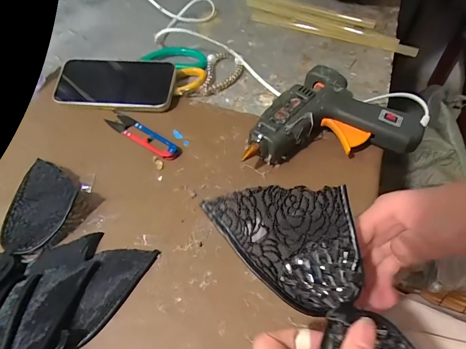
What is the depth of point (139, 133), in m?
0.383
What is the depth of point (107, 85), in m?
0.410
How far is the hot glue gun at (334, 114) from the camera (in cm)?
36.1
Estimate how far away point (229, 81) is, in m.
0.439
